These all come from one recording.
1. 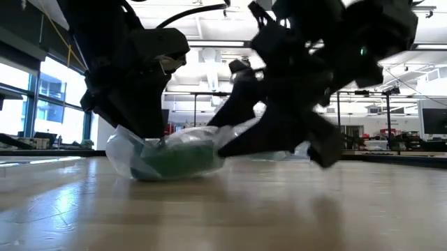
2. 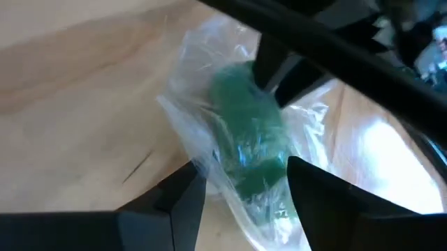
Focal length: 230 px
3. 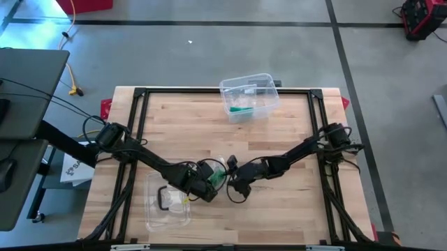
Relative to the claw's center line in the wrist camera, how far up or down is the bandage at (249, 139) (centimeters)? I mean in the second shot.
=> 0.3 up
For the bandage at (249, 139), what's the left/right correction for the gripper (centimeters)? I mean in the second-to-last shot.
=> 0.2 to the right
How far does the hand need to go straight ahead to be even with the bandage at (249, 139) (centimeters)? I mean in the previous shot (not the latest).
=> 2.4
